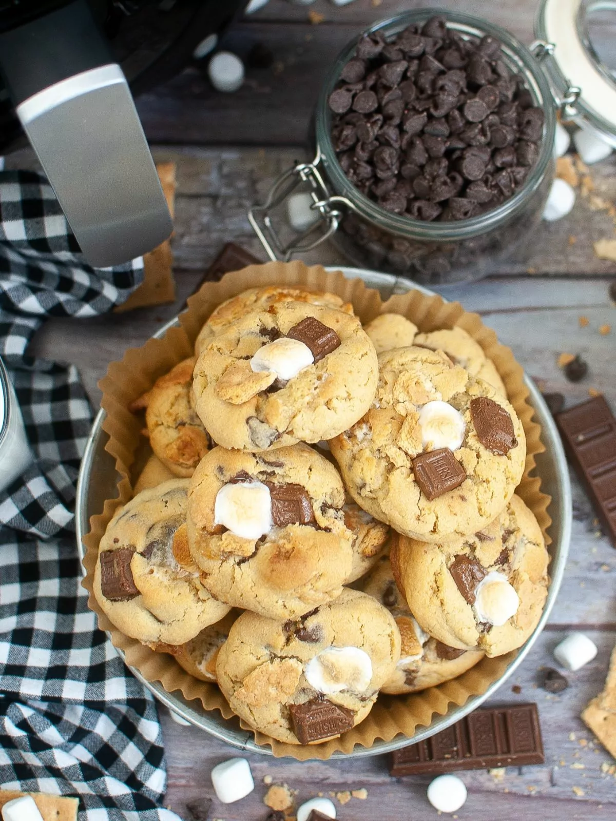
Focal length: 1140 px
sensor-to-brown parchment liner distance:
412 millimetres.
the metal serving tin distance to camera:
392 millimetres.
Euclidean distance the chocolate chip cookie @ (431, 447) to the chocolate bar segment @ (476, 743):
132 millimetres.
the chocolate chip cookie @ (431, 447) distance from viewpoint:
361 millimetres.
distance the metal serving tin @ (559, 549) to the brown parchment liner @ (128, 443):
157 millimetres.
